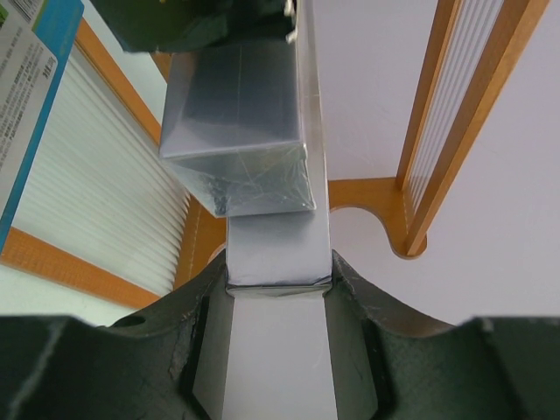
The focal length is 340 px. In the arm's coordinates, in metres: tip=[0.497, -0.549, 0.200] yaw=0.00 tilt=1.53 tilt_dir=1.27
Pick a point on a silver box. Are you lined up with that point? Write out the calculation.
Silver box: at (278, 254)
Where the gripper would land if lowered vertically: left of the picture
Offset right in the picture ~ -0.026 m (measured parallel to the ground, though from here the point appears right of the landing spot)
Offset up in the picture ~ -0.008 m
Picture right, in the arm's axes = (cos(yaw), sin(yaw)) = (cos(0.00), sin(0.00)) = (1.000, 0.000)
Picture up, in the arm's axes = (-sin(yaw), cos(yaw)) = (0.000, 1.000)
Move = offset right * picture right + offset up * picture up = -0.026 * (1.000, 0.000) + (-0.008) * (0.000, 1.000) = (-0.026, -0.008) m
Target = tip + move = (0.497, -0.549) + (-0.026, -0.008) = (0.471, -0.557) m
Length of the move = sqrt((-0.026)**2 + (-0.008)**2) = 0.027 m
Lined up (within 0.02 m)? 0.027 >= 0.02, so no
